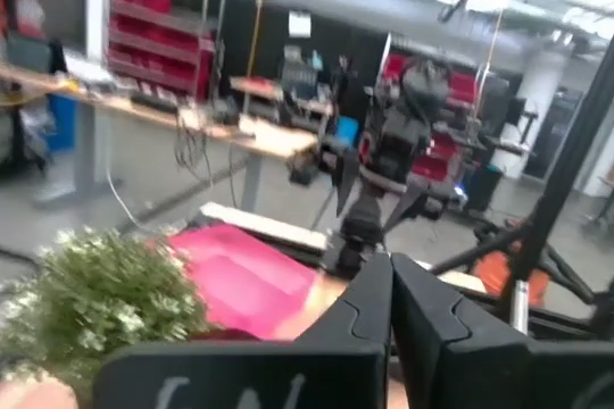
Would the hand remain short of the small potted plant at pixel <110, 299> following a 90 mm forward move along its axis?
Options: Yes | No
Answer:
Yes
Align with the small potted plant at pixel <110, 299>: left or right?
Options: right | left
Answer:
left
